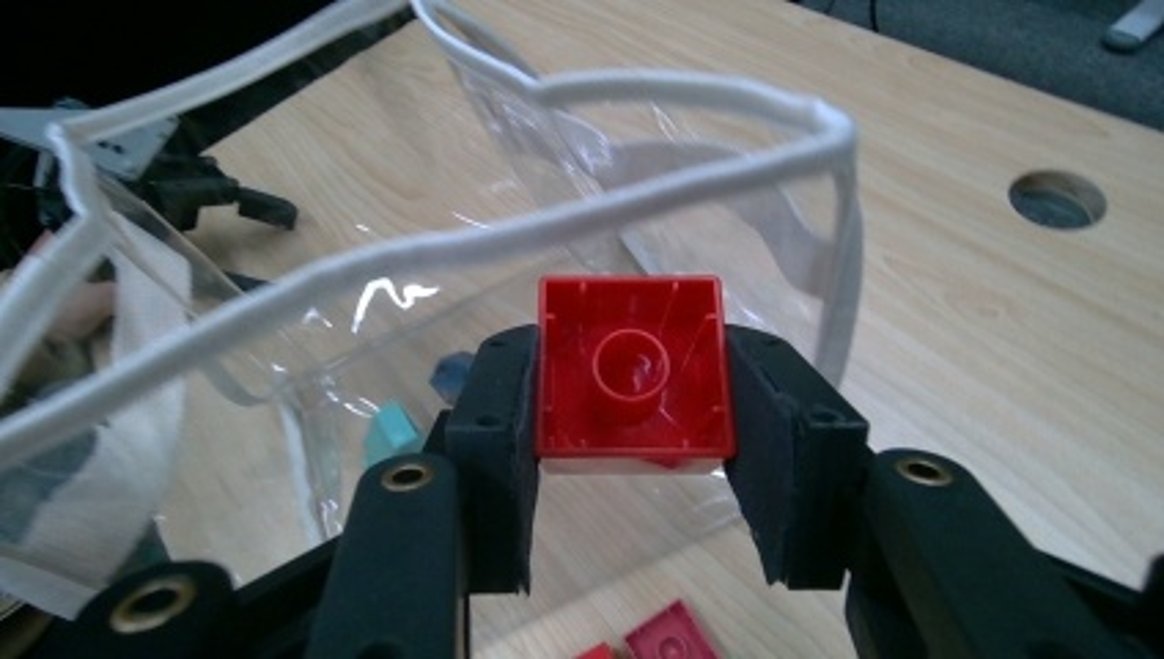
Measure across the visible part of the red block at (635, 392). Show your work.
Actual span ~ 3.2 cm
Edges: (635, 275), (635, 459)
Span in the image = 459 - 275 = 184 px
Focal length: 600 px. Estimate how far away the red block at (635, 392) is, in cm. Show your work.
Distance = focal length * actual span / span in the image = 600 * 3.2 / 184 = 10.4 cm
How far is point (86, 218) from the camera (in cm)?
17.9
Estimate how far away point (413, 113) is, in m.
0.508
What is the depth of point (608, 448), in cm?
9.6
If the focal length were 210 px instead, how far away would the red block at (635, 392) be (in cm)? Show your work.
Distance = focal length * actual span / span in the image = 210 * 3.2 / 184 = 3.7 cm
